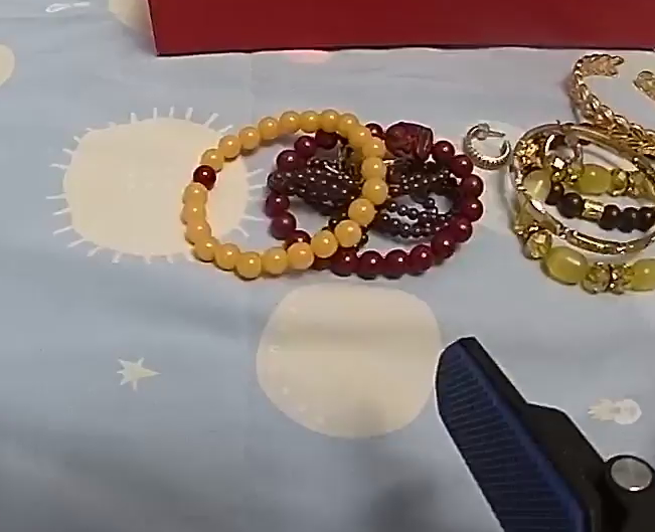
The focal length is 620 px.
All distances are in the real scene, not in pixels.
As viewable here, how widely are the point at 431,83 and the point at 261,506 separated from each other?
164 mm

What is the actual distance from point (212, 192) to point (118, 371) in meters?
0.067

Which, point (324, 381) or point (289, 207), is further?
point (289, 207)

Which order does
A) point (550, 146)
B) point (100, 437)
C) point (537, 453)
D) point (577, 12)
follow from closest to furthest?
point (537, 453) → point (100, 437) → point (550, 146) → point (577, 12)

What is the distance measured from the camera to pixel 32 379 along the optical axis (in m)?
0.153

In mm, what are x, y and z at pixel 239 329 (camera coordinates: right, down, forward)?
(-24, 18, 169)

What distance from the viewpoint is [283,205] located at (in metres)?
0.189

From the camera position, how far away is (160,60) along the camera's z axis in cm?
22.6

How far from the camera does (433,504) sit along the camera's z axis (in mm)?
149

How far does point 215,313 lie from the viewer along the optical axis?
0.561 feet

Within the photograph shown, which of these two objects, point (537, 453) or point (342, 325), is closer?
point (537, 453)

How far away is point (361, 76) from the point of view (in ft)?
0.751

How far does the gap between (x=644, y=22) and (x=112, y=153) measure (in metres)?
0.237

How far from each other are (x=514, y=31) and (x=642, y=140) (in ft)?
0.234

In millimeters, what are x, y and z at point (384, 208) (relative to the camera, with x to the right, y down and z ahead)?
(17, -17, 186)

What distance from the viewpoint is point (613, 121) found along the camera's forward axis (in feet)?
0.702

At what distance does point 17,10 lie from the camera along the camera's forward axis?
0.785ft

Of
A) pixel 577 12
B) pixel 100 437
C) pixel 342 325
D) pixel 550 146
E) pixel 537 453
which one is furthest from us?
pixel 577 12

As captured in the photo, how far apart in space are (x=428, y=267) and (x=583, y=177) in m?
0.071

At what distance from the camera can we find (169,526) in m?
0.139

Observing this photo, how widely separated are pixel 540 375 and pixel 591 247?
0.144 feet

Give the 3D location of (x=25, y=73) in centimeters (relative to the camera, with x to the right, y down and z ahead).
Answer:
(-11.9, -7.5, 21.6)

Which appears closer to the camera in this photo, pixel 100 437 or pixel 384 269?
pixel 100 437
